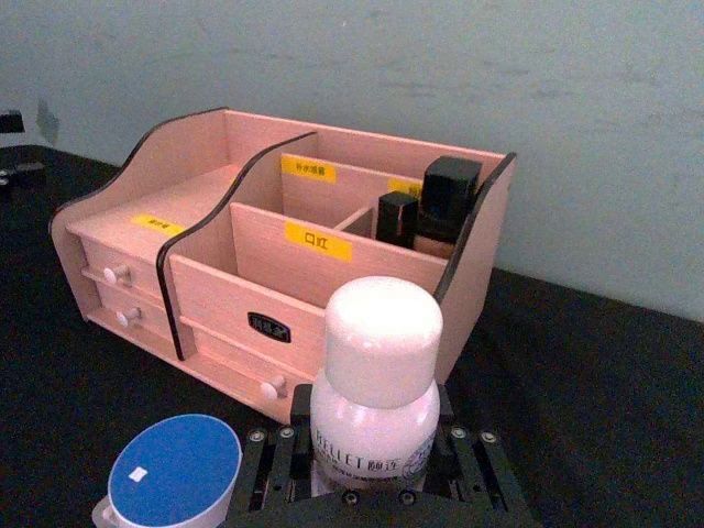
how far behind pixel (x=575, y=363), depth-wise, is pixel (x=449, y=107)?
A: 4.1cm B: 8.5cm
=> B
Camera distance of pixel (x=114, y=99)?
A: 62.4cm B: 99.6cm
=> A
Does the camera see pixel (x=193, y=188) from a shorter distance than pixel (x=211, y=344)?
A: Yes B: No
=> B
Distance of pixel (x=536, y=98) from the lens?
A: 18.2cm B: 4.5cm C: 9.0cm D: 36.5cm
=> D
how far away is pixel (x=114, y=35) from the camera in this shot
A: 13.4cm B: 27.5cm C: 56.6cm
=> C
